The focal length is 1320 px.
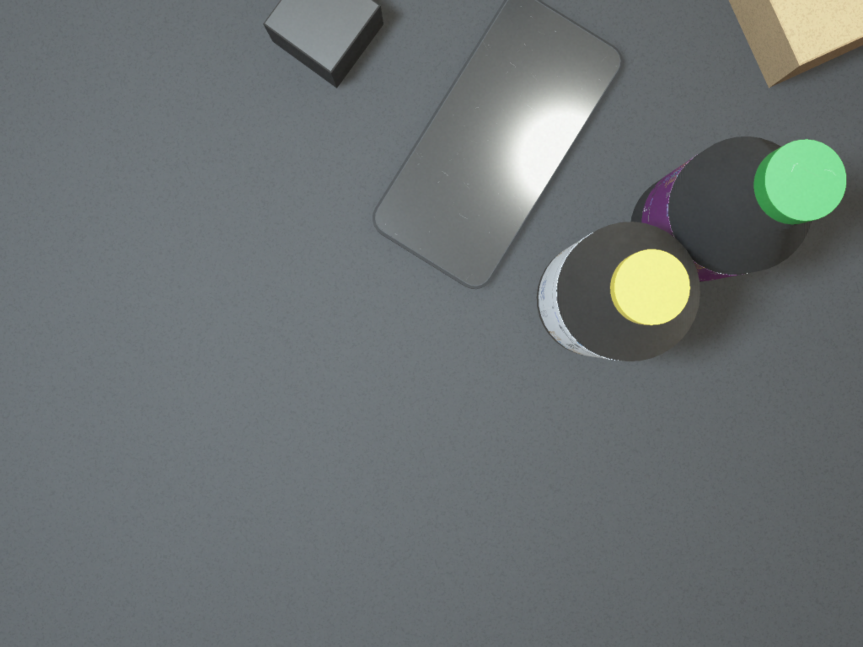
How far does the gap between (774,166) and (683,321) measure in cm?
10.4

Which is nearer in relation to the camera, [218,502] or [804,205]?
[804,205]

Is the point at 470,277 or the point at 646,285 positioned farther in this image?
the point at 470,277

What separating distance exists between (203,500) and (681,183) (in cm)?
31.4

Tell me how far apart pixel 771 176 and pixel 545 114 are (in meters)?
0.239

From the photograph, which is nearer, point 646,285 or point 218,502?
point 646,285

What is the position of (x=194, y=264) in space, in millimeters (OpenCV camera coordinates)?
(-129, -32, 718)

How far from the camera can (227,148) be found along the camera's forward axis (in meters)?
0.718

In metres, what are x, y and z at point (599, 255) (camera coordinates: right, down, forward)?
(0.072, -0.029, 0.566)

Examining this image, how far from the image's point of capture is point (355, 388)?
0.718m

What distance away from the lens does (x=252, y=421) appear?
717mm

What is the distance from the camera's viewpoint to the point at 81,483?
71.7 cm

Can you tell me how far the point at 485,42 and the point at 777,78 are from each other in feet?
0.512

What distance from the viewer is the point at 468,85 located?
0.710 meters

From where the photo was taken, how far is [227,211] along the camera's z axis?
71.8 centimetres

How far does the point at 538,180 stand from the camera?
710 mm

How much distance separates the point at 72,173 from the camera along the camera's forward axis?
28.28 inches
